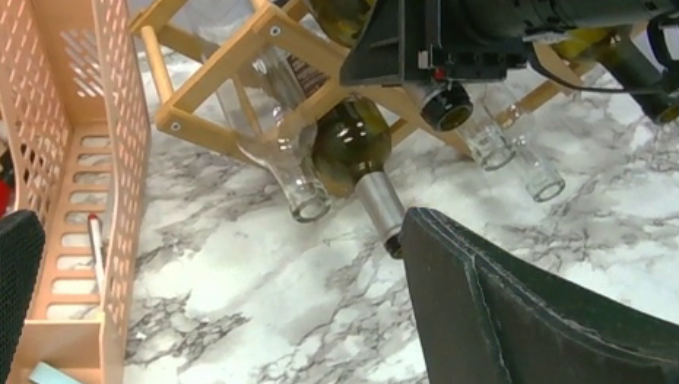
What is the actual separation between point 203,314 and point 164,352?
45 millimetres

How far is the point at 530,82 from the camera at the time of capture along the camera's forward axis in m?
0.621

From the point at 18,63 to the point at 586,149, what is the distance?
0.560 m

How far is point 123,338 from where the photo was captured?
506mm

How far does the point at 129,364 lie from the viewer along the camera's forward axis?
50.6cm

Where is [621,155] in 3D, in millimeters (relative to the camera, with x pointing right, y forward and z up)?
(287, 695, 39)

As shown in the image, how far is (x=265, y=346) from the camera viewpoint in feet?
1.739

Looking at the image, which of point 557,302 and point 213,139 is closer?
point 557,302

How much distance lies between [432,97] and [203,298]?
284 millimetres

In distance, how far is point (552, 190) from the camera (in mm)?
580

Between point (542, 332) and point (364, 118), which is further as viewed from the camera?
point (364, 118)

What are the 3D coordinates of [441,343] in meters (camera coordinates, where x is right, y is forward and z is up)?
(0.019, 0.129, -0.029)

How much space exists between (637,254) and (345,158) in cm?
29.1

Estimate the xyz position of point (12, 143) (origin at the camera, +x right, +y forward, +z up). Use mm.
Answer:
(-254, 460, 36)

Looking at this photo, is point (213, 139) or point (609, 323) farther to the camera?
point (213, 139)

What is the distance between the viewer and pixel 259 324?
1.773 ft

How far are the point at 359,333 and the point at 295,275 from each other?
7.5cm

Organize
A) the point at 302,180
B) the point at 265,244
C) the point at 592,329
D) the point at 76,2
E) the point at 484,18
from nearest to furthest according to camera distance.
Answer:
1. the point at 592,329
2. the point at 484,18
3. the point at 302,180
4. the point at 76,2
5. the point at 265,244

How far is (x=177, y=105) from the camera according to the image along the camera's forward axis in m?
0.450

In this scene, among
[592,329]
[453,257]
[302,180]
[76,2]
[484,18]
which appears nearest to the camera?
[592,329]

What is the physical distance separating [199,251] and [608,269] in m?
0.369

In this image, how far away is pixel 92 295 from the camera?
1.736ft

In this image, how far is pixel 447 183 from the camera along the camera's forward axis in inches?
25.60
